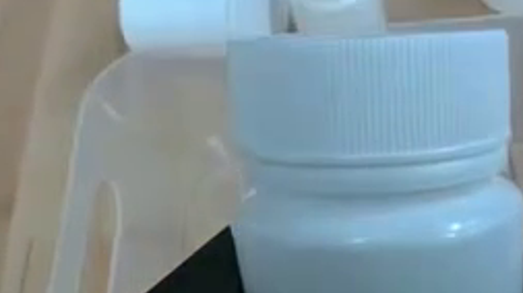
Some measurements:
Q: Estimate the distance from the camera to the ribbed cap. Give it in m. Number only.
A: 0.07
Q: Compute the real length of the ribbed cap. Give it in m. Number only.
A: 0.03
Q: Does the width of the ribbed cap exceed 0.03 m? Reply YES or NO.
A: NO
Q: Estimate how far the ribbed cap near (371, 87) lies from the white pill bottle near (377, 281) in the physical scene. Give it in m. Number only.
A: 0.02
